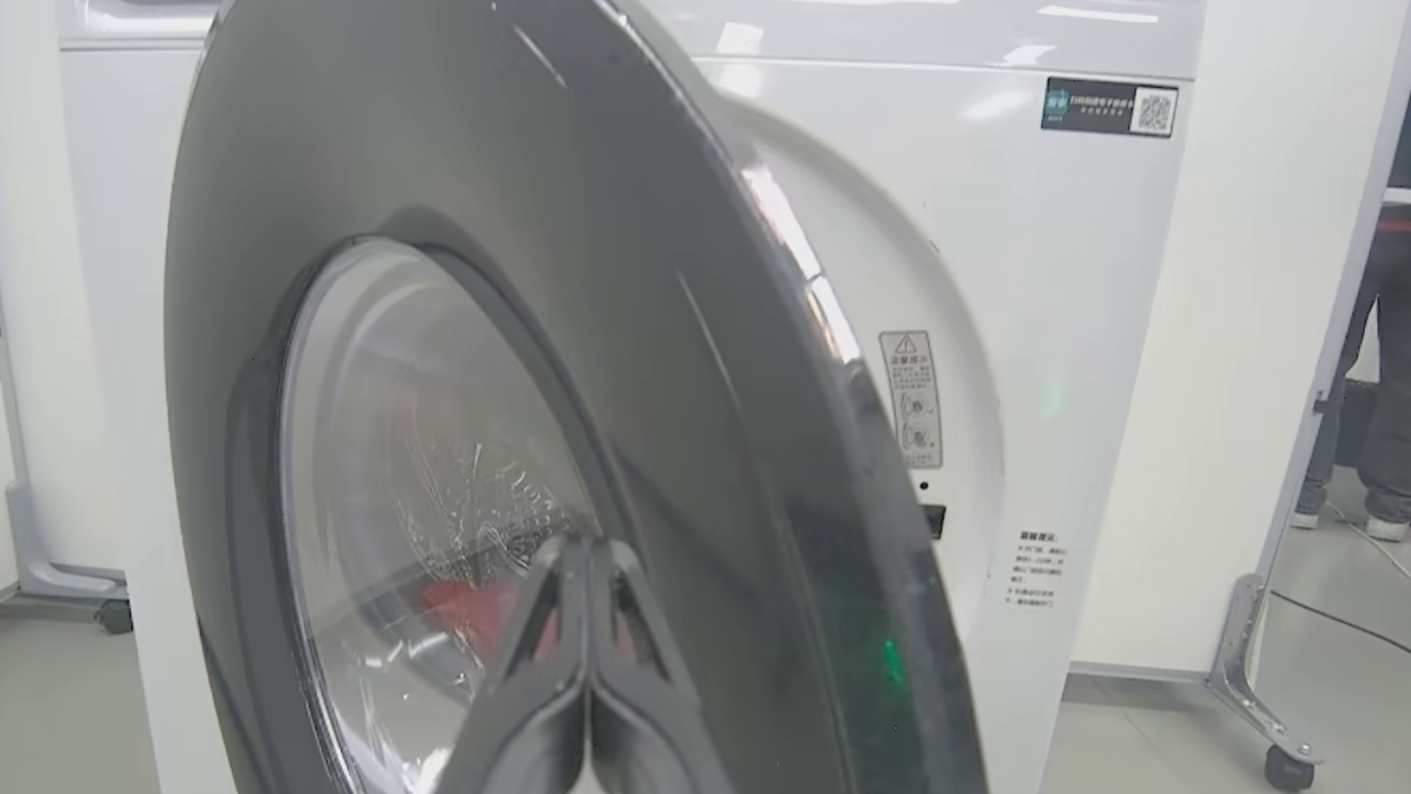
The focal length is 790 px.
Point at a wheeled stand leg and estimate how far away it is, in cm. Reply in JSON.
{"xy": [1291, 759], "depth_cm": 96.3}
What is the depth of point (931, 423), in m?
0.44
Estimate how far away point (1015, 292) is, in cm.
40.0
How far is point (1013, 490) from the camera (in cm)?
43.0
